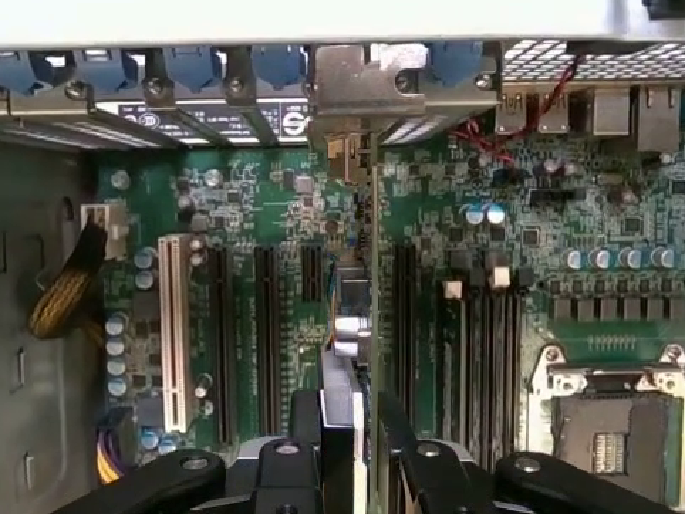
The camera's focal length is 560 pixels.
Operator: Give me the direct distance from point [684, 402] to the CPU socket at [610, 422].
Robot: 35 mm
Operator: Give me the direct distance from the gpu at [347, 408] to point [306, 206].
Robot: 130 mm
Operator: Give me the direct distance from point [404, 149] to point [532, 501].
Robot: 175 mm
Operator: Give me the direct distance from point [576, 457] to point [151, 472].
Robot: 226 mm
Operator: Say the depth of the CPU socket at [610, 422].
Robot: 265 mm
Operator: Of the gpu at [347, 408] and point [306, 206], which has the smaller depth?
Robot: the gpu at [347, 408]
